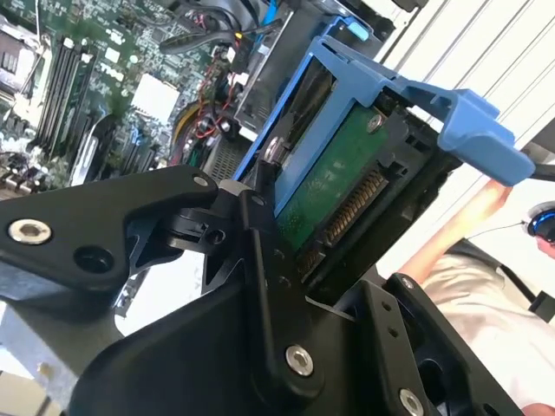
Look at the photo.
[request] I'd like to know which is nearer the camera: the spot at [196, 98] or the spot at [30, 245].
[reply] In this photo, of the spot at [196, 98] and the spot at [30, 245], the one closer to the camera is the spot at [30, 245].
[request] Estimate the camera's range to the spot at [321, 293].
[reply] The camera sees the spot at [321, 293] at a depth of 11.2 centimetres.
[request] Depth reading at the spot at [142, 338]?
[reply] The spot at [142, 338] sits 6.2 centimetres from the camera.
